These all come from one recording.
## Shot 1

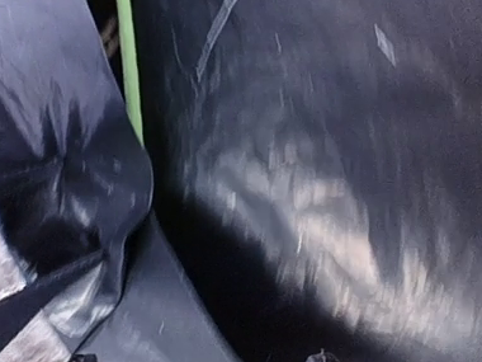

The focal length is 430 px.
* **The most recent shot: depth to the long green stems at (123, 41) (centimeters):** 19.0
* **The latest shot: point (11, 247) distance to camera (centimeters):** 23.1
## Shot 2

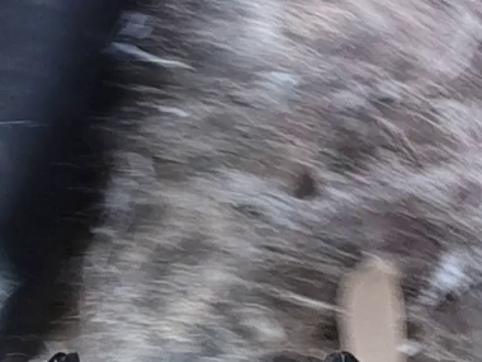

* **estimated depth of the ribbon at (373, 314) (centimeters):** 17.7
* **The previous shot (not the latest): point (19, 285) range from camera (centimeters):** 26.5
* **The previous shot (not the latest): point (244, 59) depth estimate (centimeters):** 17.1
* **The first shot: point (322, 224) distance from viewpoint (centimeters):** 16.7
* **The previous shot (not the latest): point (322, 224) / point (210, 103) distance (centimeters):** 6.8
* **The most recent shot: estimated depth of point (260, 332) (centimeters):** 18.6
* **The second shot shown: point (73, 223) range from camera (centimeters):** 21.6
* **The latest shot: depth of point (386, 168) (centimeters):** 19.1
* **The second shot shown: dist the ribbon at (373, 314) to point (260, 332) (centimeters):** 5.0
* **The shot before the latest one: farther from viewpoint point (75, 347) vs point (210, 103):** point (75, 347)
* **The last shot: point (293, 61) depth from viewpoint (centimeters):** 21.5
